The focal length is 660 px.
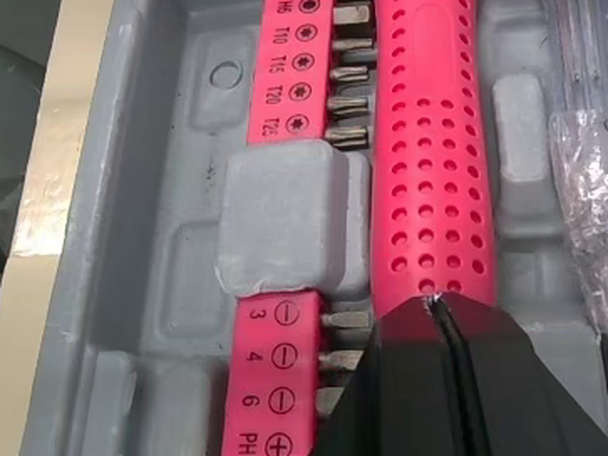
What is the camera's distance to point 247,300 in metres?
0.123

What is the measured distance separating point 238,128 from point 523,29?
0.220 feet

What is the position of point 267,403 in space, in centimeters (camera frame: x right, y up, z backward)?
(-0.6, -3.0, -11.4)

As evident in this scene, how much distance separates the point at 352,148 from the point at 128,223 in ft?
0.160

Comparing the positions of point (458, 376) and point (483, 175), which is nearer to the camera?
point (458, 376)

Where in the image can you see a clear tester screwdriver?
(585, 101)

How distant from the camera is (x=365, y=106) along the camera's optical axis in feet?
0.454

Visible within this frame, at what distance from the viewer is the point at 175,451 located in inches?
4.61

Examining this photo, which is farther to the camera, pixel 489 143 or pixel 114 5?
pixel 114 5

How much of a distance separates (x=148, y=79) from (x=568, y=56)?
0.091m

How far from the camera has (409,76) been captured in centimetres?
13.2

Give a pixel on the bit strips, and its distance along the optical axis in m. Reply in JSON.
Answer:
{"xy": [292, 36], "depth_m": 0.146}

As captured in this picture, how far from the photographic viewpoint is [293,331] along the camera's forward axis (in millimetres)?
118

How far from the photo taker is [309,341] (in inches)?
4.57

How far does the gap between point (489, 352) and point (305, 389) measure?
0.148ft

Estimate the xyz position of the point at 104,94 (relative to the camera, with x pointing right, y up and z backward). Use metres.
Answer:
(-0.043, 0.028, -0.148)

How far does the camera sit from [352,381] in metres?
0.082

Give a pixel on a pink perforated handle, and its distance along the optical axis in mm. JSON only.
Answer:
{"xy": [434, 118], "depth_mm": 126}

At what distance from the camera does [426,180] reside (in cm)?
12.0

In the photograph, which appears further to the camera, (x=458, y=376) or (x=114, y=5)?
(x=114, y=5)
